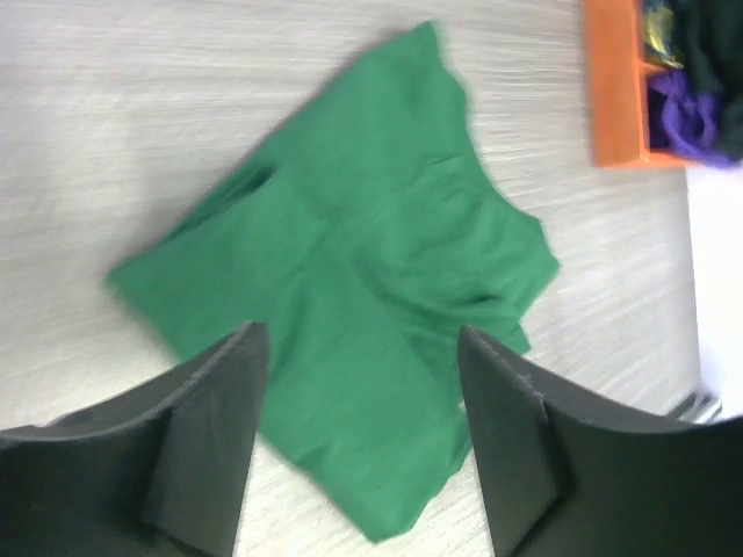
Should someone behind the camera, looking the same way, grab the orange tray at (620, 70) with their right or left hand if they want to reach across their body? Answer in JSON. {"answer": "left"}
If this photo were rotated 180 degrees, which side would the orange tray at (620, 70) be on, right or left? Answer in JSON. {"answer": "left"}
